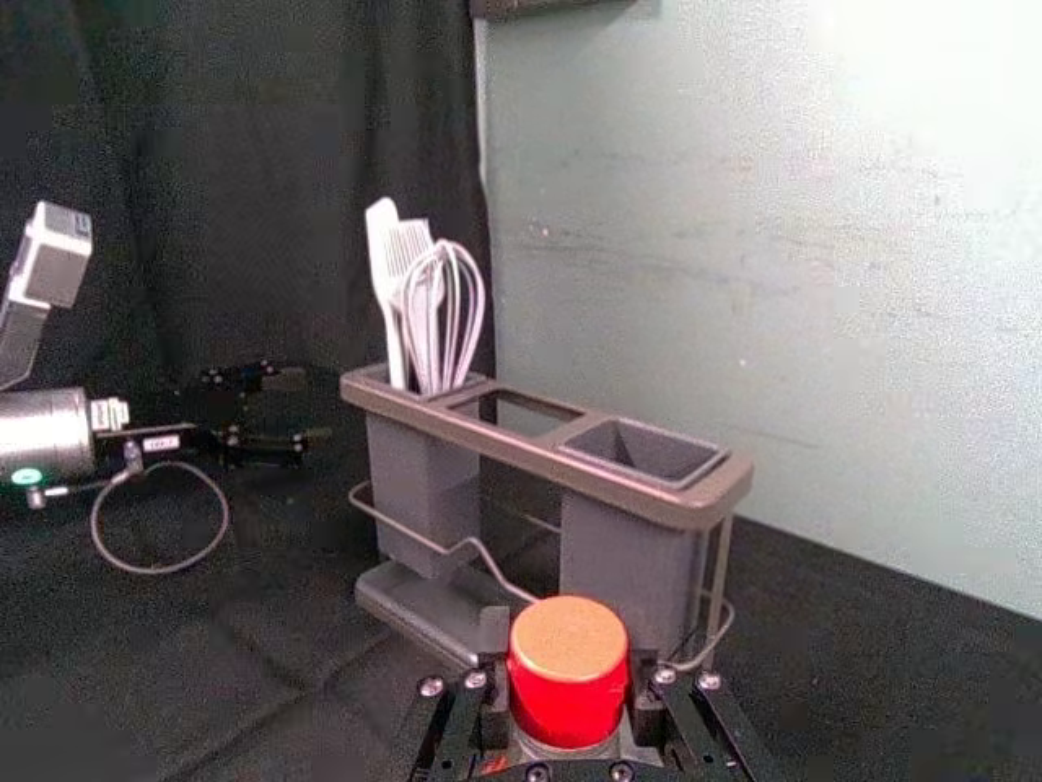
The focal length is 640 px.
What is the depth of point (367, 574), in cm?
43.2
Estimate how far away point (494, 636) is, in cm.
14.5
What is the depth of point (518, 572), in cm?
46.8
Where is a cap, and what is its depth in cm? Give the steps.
Position in the image: (565, 668)
Opposite edges: (508, 672), (629, 672)
Size in pixels = 629 − 508 = 121 px
Physical size ≈ 2.6 cm
Distance from the camera = focal length × physical size ÷ size in pixels = 640 × 2.6 ÷ 121 = 13.8 cm
